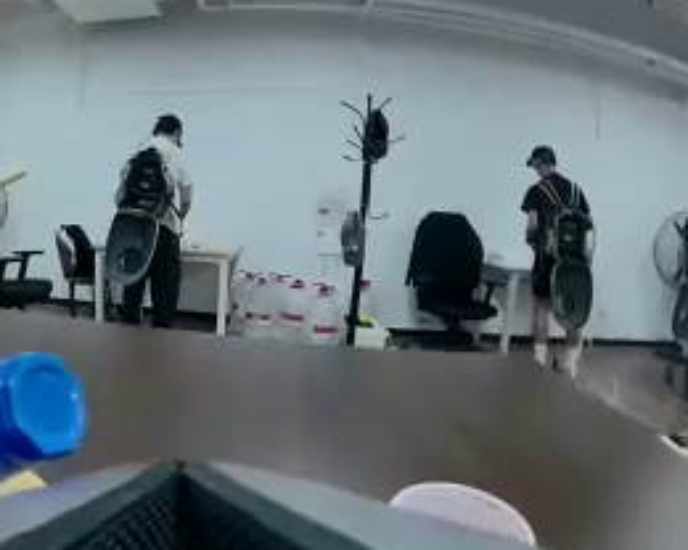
(1) Depth reading at the spot at (236, 371)? I need it in feet. Tell me briefly.
Solution: Close to 1.8 feet.
(2) Which would the camera see as farther away: the spot at (80, 207) or the spot at (93, 265)? Answer in a sentence.
Solution: It's the spot at (80, 207).
(3) Given 6 feet, is the spot at (490, 165) nearer the camera than that? (Y/N)
Solution: N
(4) Measure how far the spot at (437, 17) and the spot at (490, 165) are from each other. I need it in feet. Answer in a sentence.
Solution: I get 4.2 feet.
(5) What distance separates the spot at (437, 17) from the camera? I need it in feet. Tell me briefly.
Solution: 10.0 feet.
(6) Depth estimate for the spot at (162, 88), please. I need it in feet. Tell me briefly.
Solution: Roughly 9.9 feet.
(7) distance camera the spot at (25, 218)
I need it in feet. Tell me briefly.
Solution: About 9.5 feet.
